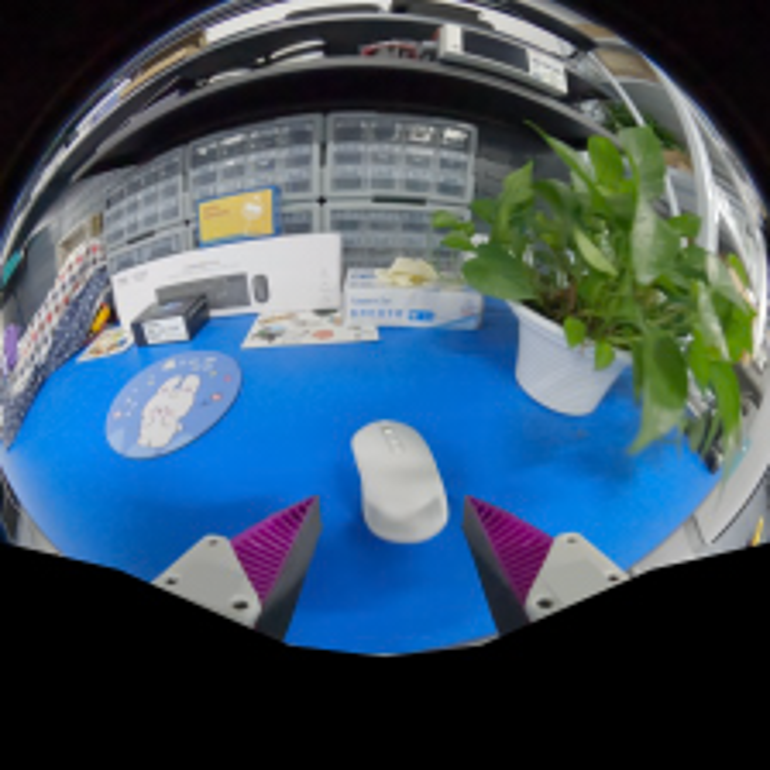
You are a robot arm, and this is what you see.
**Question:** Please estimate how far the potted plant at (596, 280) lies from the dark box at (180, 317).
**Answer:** 22 inches

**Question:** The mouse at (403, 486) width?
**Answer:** 2 inches

